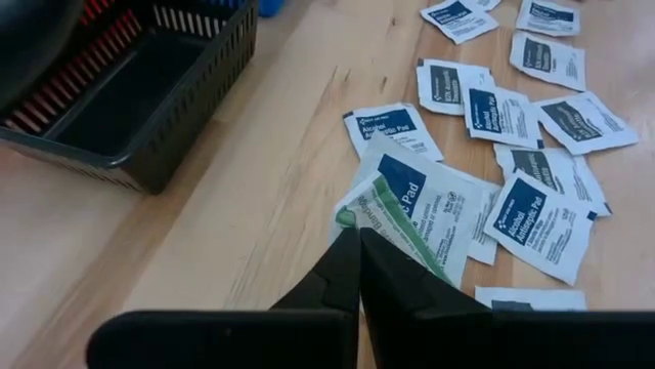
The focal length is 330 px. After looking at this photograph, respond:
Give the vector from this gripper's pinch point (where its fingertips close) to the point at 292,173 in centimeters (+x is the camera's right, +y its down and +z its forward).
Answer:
(-3.2, -2.7, 8.2)

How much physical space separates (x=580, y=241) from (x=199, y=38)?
278 millimetres

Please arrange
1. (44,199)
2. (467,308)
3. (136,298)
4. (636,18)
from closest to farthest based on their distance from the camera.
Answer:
(467,308) → (136,298) → (44,199) → (636,18)

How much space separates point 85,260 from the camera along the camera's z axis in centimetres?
16.0

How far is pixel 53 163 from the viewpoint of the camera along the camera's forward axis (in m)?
0.176

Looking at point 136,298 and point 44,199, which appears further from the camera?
point 44,199

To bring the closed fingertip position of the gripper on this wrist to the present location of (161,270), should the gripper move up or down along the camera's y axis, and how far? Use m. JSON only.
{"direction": "down", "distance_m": 0.021}

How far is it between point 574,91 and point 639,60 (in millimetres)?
76

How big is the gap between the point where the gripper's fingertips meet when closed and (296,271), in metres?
0.062

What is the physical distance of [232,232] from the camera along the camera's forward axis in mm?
171

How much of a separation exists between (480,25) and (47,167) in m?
0.324

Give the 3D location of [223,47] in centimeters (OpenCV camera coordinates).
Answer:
(-5.8, -7.6, 18.1)

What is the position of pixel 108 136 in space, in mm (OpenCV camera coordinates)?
(-133, -31, 198)

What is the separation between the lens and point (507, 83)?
0.782 feet

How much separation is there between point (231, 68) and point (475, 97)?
0.162 meters

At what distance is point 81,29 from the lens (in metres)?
0.203

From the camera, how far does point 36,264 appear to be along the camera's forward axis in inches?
6.25

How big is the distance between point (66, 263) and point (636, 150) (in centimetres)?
33.4

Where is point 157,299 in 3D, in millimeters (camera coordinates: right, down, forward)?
(-80, 52, 152)

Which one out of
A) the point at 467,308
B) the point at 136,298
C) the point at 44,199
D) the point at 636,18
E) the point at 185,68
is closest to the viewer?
the point at 467,308

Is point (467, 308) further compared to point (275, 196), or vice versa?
point (275, 196)

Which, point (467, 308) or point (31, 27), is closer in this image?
point (467, 308)

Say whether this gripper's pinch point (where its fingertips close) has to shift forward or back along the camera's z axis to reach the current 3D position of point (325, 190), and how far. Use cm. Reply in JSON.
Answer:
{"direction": "forward", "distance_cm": 7.7}

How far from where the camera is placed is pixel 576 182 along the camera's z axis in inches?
7.62

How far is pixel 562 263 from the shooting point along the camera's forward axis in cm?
16.7

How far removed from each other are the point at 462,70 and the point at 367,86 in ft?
0.238

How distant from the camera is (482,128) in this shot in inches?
8.26
